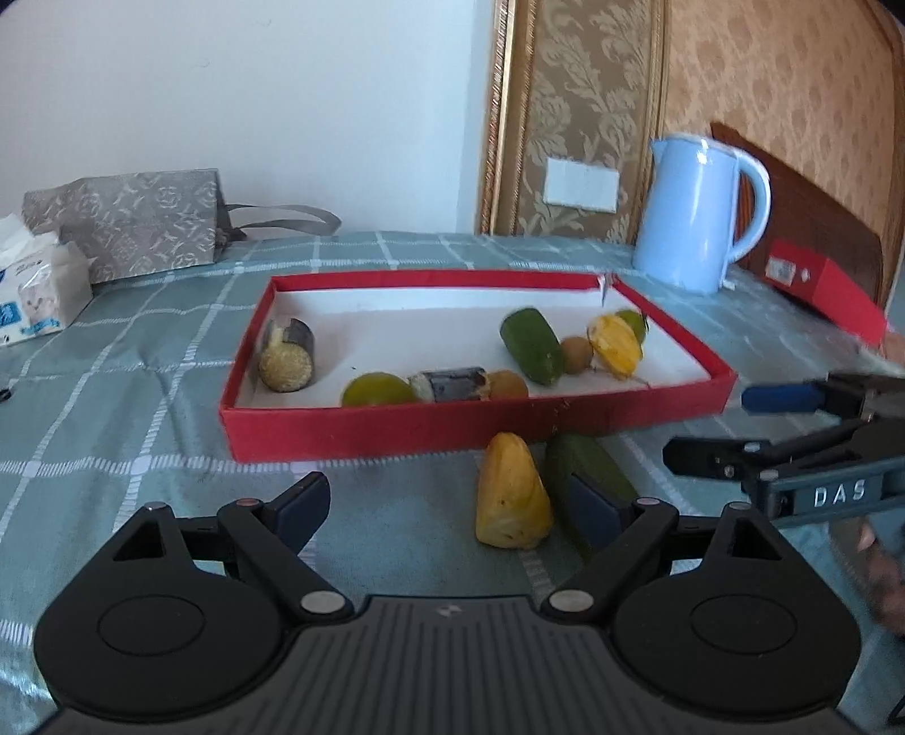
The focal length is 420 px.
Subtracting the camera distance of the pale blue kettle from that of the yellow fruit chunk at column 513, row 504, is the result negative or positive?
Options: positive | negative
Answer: negative
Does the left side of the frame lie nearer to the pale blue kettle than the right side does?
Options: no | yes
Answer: no
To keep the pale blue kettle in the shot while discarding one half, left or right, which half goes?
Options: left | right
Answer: left
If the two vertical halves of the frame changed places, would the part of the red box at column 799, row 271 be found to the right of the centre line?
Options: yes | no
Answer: no
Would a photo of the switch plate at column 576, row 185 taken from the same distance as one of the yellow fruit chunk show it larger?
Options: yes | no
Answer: yes
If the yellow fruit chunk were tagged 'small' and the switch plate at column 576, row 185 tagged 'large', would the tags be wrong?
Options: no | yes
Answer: no
